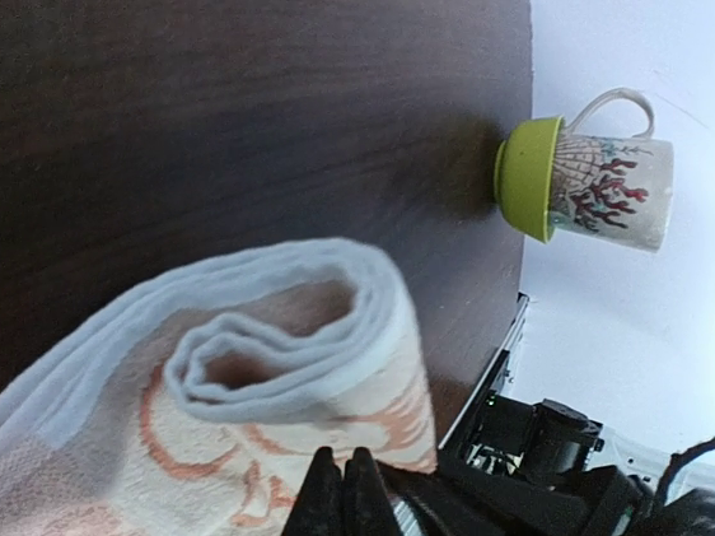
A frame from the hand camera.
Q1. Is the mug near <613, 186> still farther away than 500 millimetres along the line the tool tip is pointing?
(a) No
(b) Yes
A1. a

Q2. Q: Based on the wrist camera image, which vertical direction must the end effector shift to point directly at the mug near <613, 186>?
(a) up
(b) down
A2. a

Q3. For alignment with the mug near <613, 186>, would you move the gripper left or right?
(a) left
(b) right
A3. b

